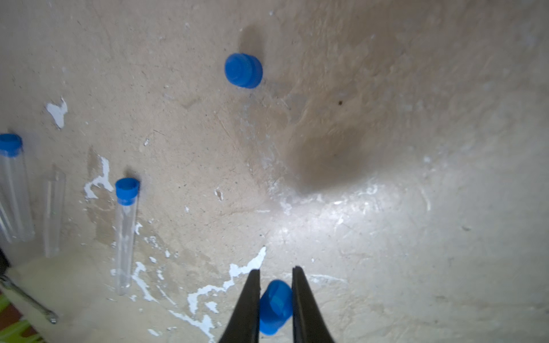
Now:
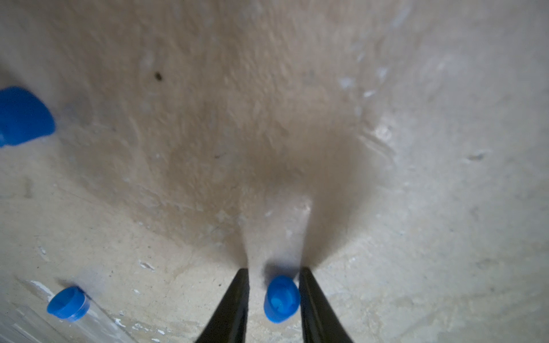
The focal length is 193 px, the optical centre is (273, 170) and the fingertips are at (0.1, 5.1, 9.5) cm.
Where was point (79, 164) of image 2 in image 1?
[246, 111]
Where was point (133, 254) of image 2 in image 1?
[218, 181]
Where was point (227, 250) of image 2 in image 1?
[290, 212]
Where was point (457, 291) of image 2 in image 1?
[415, 314]
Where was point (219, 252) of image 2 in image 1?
[282, 211]
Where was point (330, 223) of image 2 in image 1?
[369, 228]
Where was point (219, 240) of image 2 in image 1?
[290, 203]
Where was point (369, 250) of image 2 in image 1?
[380, 257]
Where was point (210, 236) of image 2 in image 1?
[287, 197]
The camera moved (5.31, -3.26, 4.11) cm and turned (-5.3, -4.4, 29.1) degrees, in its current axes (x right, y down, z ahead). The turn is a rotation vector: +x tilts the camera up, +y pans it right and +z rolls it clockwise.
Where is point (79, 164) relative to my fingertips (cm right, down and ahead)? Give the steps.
In image 1: (246, 111)
Lens distortion: small
With the camera's turn undone = (246, 111) rotated by (5.3, 4.4, -29.1) degrees = (230, 110)
Shift in x = 230 - 79 = 151 px
Pixels from centre = 230 - 273 = -43 px
Depth = (focal length · move right - pixels from centre · move ahead) / shift = (193 · 5.31 - (-43) · 4.11) / 151 = (1024.83 - (-176.73)) / 151 = 1201.56 / 151 = 8.0 cm
Right of the camera = (x - centre x) · depth / focal length = (79 - 273) · 8.0 / 193 = -8.0 cm
Down from the camera = (y - centre y) · depth / focal length = (164 - 170) · 8.0 / 193 = -0.2 cm
From the fingertips = (right, down, depth) - fingertips = (-8.0, -0.2, 8.0) - (0.1, 5.1, 9.5) = (-8.1, -5.3, -1.5) cm
Would the fingertips close on that exact spot? no
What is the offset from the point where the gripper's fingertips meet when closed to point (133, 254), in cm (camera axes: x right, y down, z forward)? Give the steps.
In image 1: (218, 181)
Lens distortion: small
With the camera's turn undone = (218, 181) rotated by (5.3, 4.4, -29.1) degrees = (241, 185)
Shift in x = 241 - 133 = 108 px
Pixels from centre = 241 - 273 = -32 px
Depth = (focal length · move right - pixels from centre · move ahead) / shift = (193 · 5.31 - (-32) · 4.11) / 108 = (1024.83 - (-131.52)) / 108 = 1156.35 / 108 = 10.7 cm
Right of the camera ≈ -7.8 cm
Down from the camera ≈ 4.3 cm
From the fingertips = (right, down, depth) - fingertips = (-7.8, 4.3, 10.7) - (0.1, 5.1, 9.5) = (-7.9, -0.8, 1.2) cm
Would the fingertips close on that exact spot? no
